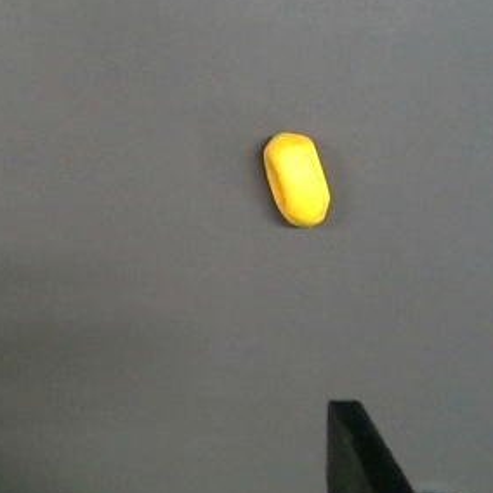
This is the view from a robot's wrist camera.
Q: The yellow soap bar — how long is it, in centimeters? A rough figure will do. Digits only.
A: 8
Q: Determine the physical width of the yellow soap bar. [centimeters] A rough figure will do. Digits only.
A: 4
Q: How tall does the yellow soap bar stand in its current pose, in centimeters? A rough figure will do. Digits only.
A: 5
